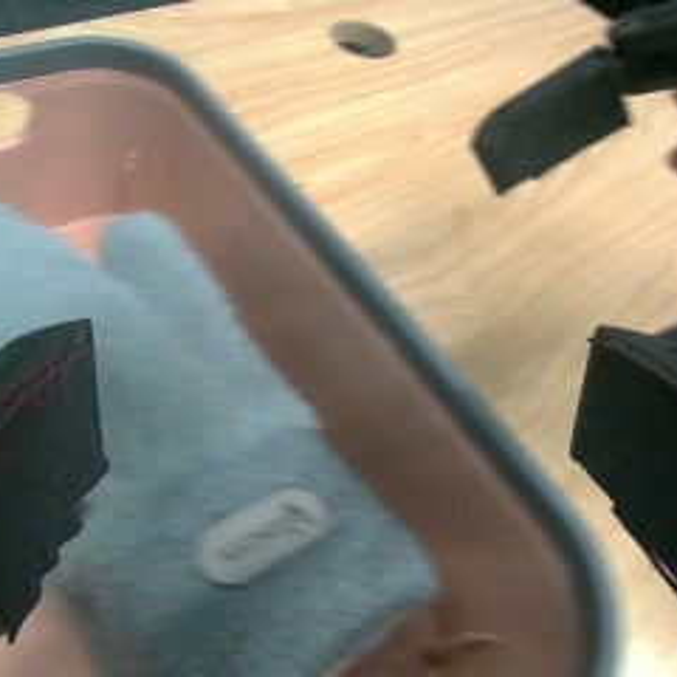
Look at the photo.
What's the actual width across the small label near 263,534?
1.6 centimeters

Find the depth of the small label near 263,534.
15.6 centimeters

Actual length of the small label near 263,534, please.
3.7 centimeters

